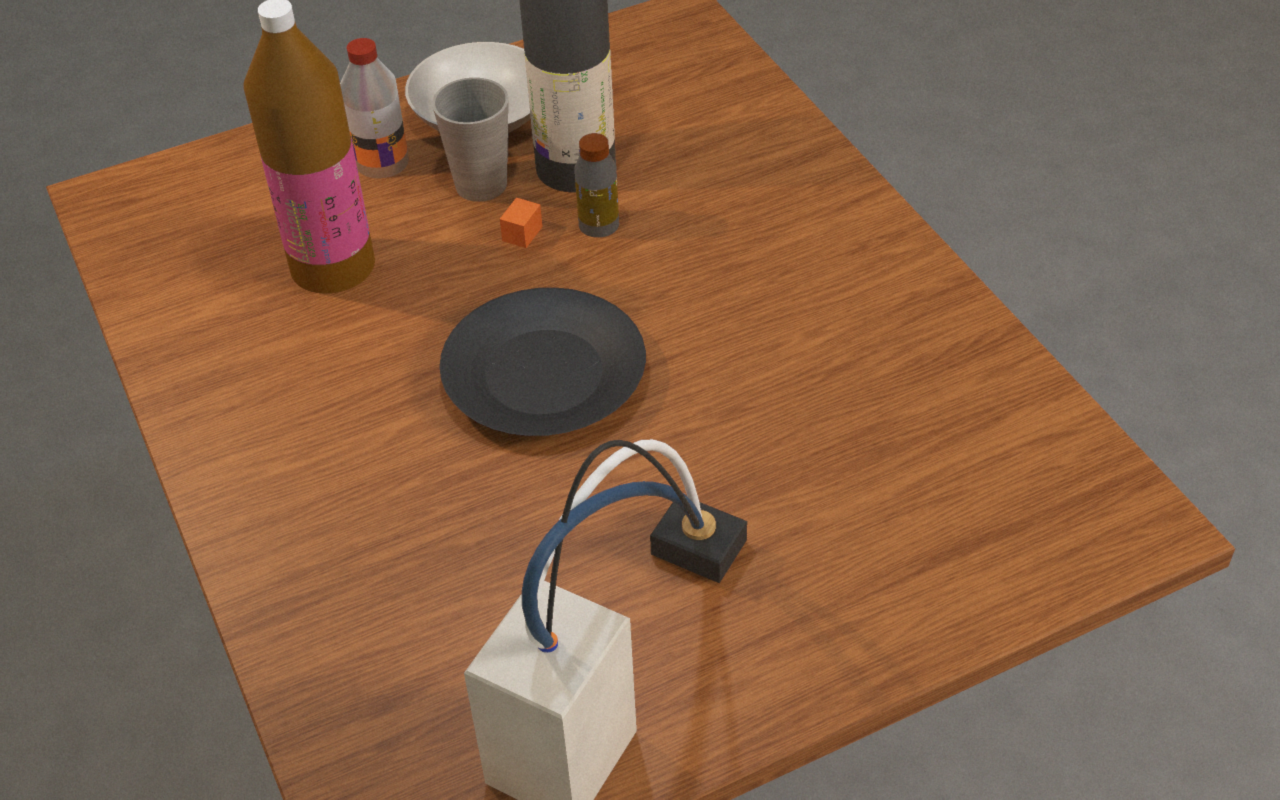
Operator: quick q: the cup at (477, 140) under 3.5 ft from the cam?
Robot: no
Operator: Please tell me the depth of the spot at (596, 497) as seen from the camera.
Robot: 3.8 ft or so.
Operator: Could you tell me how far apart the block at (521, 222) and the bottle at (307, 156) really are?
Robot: approx 0.8 ft
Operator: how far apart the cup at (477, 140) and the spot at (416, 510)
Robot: Looks like 1.4 ft.
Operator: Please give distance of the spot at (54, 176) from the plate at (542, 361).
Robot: Around 6.4 ft.
